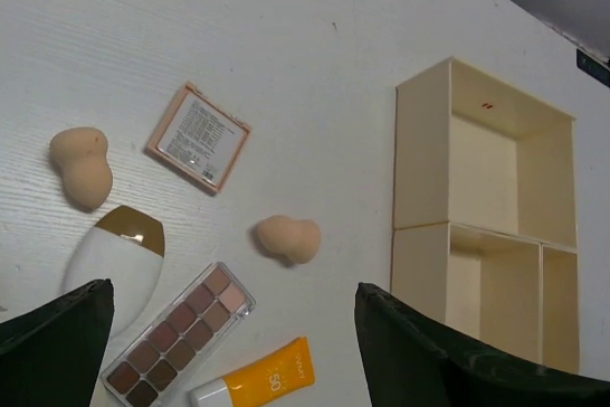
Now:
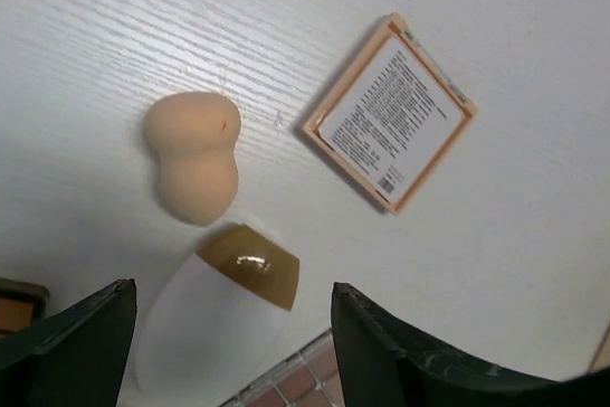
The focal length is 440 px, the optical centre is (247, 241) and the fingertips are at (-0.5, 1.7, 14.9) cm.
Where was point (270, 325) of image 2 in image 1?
[153, 266]
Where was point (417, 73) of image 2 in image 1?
[209, 110]
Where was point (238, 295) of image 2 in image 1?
[128, 247]
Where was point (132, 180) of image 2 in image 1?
[45, 186]
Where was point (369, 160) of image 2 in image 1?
[193, 161]
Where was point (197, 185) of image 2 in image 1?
[86, 177]
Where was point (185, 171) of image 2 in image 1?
[78, 169]
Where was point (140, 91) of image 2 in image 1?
[42, 136]
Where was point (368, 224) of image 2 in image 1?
[203, 203]
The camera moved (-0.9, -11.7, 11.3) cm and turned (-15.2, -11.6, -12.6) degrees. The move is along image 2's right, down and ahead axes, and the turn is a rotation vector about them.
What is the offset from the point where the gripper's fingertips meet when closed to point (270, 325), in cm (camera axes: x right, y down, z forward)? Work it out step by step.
Match in image 1: (153, 266)
Lens distortion: small
With the camera's turn undone = (153, 266) rotated by (15.2, 11.6, 12.6) degrees = (252, 138)
Shift in y = 138 − 325 = -187 px
Pixels from centre = 138 − 241 = -103 px
Depth = (focal length × move down − pixels from centre × move ahead) / shift = (440 × (-11.7) − (-103) × 11.3) / (-187) = (-5148 − (-1163.9)) / (-187) = -3984.1 / (-187) = 21.3 cm
Right of the camera = (x − centre x) × depth / focal length = (270 − 247) × 21.3 / 440 = 1.1 cm
Down from the camera = (y − centre y) × depth / focal length = (325 − 241) × 21.3 / 440 = 4.1 cm
From the fingertips = (right, down, depth) − fingertips = (1.1, 4.1, 21.3) − (-0.5, 1.7, 14.9) = (1.6, 2.4, 6.4) cm
Between the fingers? no
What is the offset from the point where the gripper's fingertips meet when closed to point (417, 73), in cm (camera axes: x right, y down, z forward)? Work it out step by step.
Match in image 1: (209, 110)
Lens distortion: small
With the camera's turn undone = (209, 110) rotated by (15.2, 11.6, 12.6) degrees = (347, -29)
Shift in y = -29 − 73 = -102 px
Pixels from centre = -29 − 241 = -270 px
Depth = (focal length × move down − pixels from centre × move ahead) / shift = (440 × (-11.7) − (-270) × 11.3) / (-102) = (-5148 − (-3051)) / (-102) = -2097 / (-102) = 20.6 cm
Right of the camera = (x − centre x) × depth / focal length = (417 − 247) × 20.6 / 440 = 8.0 cm
Down from the camera = (y − centre y) × depth / focal length = (73 − 241) × 20.6 / 440 = -7.9 cm
From the fingertips = (right, down, depth) − fingertips = (8.0, -7.9, 20.6) − (-0.5, 1.7, 14.9) = (8.5, -9.6, 5.7) cm
Between the fingers? no
